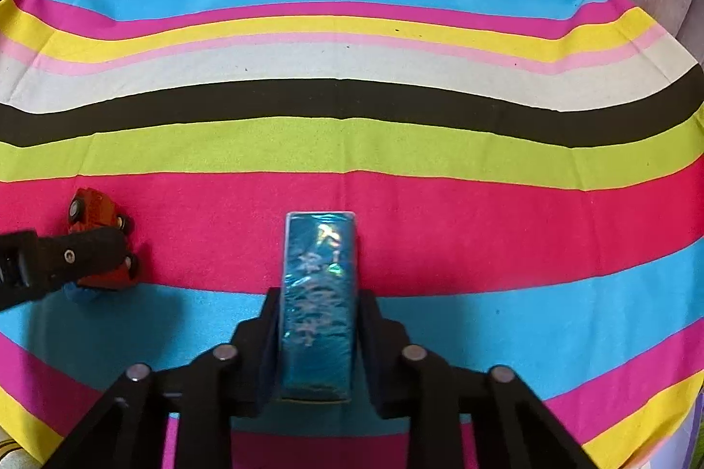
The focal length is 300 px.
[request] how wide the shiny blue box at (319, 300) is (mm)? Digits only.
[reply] 27
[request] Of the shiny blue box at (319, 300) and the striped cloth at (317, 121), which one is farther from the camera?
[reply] striped cloth
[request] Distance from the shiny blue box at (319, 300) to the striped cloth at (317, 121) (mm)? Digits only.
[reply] 119
